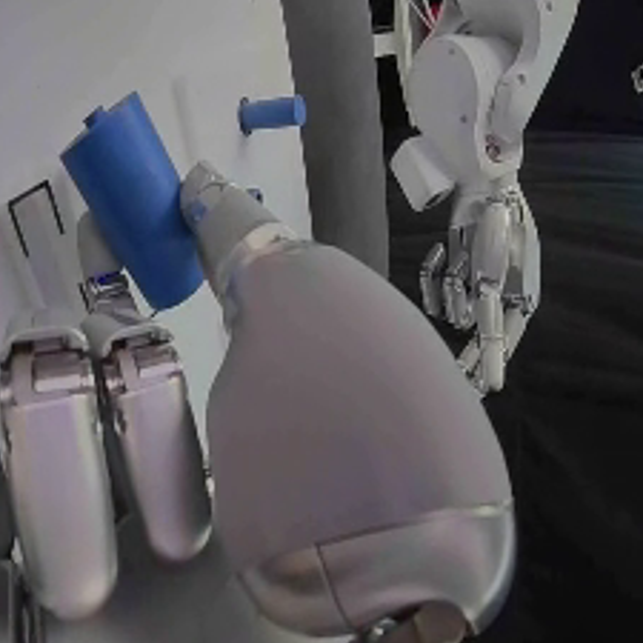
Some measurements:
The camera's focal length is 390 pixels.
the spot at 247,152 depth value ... 251 mm
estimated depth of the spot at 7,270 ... 110 mm
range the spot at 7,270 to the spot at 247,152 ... 175 mm
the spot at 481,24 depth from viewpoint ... 307 mm
